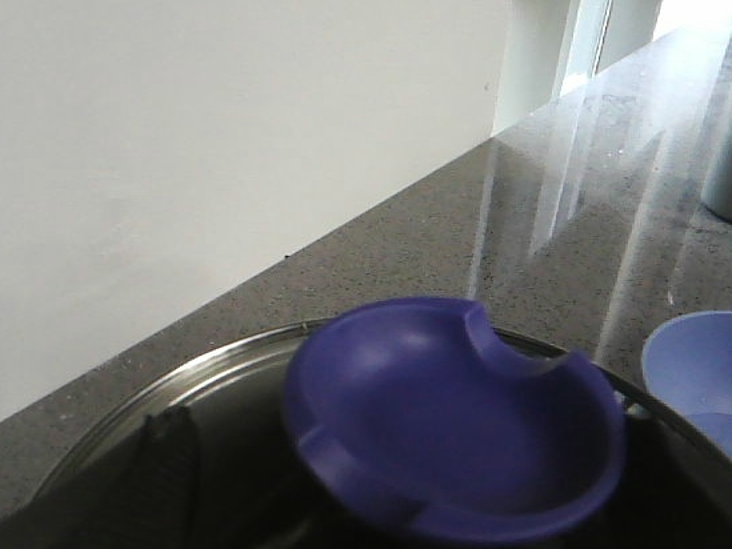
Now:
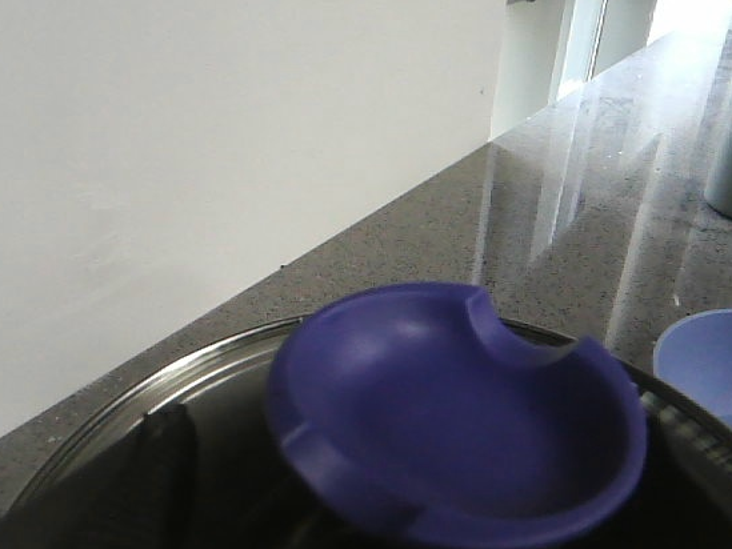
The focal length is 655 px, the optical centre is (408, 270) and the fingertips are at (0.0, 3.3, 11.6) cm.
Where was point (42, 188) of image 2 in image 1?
[58, 179]
